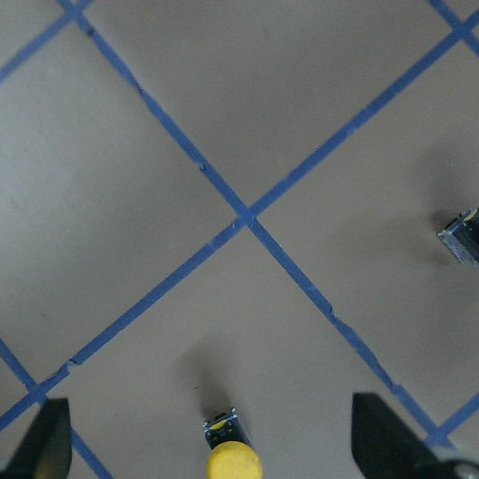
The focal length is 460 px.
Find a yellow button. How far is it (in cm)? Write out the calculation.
Location: (235, 459)
Endpoints: (209, 460), (258, 460)
Span in pixels = 258 - 209 = 49 px
True span ~ 3.5 cm
Distance from the camera = focal length * true span / span in pixels = 460 * 3.5 / 49 = 32.9 cm
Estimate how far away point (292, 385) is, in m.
0.392
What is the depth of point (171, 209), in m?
0.405
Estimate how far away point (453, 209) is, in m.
0.388
